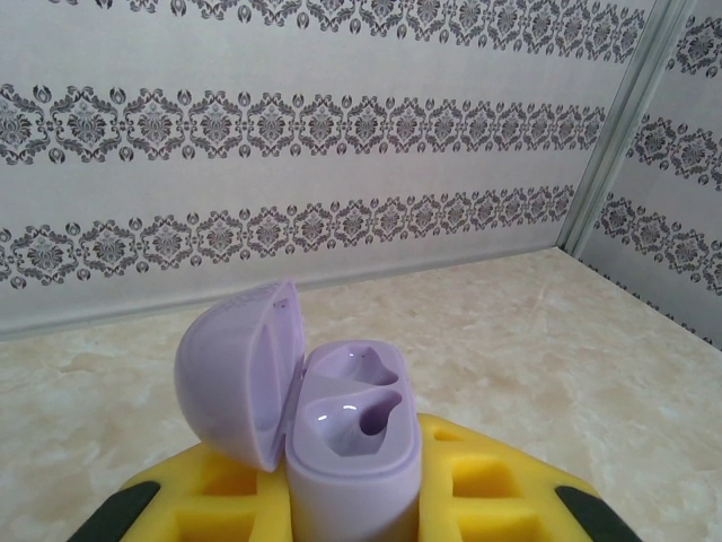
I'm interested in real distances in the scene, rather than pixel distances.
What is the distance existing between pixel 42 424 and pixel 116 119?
11.14 inches

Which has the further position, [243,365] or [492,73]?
[492,73]

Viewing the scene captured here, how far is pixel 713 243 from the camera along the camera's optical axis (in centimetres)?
63.5

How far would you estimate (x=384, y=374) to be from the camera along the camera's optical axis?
0.286 ft

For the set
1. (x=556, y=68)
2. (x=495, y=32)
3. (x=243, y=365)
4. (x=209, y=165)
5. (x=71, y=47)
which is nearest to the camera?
(x=243, y=365)

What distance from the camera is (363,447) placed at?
0.070 metres

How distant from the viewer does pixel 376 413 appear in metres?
0.077

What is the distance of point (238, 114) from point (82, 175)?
6.54 inches

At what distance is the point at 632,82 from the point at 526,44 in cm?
23.3

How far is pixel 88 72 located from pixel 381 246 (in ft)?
1.341

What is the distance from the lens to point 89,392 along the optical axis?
0.406m

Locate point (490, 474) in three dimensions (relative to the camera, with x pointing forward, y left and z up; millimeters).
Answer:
(69, -21, -31)

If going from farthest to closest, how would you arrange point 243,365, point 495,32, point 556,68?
point 556,68
point 495,32
point 243,365

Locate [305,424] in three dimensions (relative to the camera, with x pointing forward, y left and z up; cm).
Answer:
(6.8, 0.7, -2.3)

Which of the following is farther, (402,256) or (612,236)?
(612,236)

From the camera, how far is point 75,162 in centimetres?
42.6

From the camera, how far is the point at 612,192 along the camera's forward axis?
759 millimetres

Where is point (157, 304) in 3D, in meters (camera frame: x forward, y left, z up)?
(0.537, 0.238, -0.036)

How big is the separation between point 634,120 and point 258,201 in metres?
0.607

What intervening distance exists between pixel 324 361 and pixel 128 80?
0.429 meters

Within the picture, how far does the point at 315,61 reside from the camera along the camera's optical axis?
0.476 meters

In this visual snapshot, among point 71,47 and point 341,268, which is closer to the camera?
point 71,47

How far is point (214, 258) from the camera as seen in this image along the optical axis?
1.790ft
